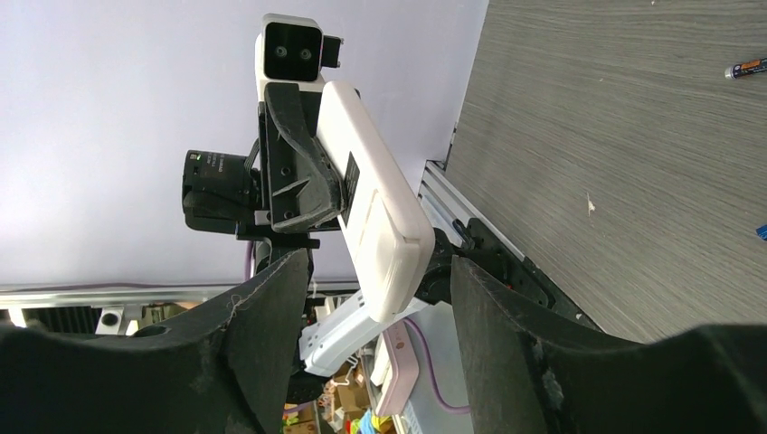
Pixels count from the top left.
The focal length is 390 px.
Where does the dark orange-banded battery sit, left or right, with respect to the gripper?
Right.

What is the remaining forward travel for the fingers to reach the dark orange-banded battery, in cm?
Approximately 17.0 cm.

